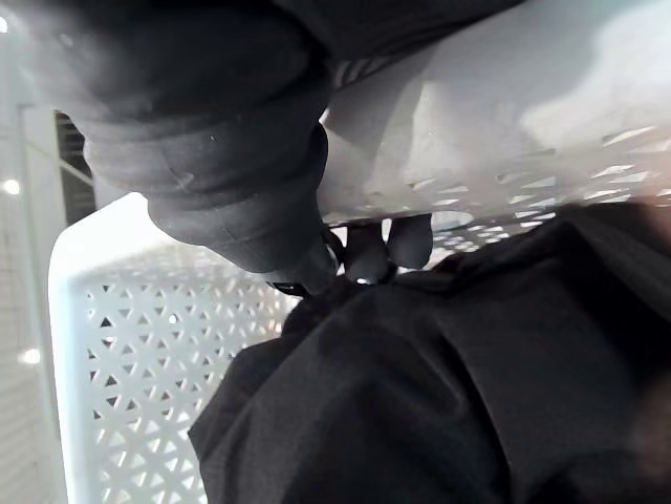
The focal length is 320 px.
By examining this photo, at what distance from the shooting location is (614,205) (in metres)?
0.09

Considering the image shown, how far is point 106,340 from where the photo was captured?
0.16m

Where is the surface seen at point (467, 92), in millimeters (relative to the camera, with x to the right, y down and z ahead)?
(27, -33, 62)

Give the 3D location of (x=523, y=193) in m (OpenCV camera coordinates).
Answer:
(0.051, -0.018, 0.083)

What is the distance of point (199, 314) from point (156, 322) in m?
0.03

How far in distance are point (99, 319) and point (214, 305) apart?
62 mm

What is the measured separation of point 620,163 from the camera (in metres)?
0.07

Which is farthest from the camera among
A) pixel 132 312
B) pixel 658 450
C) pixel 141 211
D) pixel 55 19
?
pixel 132 312

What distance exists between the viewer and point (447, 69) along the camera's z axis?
0.06 m

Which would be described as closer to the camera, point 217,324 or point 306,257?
point 306,257

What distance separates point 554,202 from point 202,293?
0.18m

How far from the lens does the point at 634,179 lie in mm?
73

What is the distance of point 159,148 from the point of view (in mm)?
49

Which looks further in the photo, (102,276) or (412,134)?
(102,276)

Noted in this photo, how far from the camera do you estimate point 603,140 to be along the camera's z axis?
6.1 cm

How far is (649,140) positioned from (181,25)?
0.08 meters

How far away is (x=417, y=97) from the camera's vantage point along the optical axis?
0.07 m
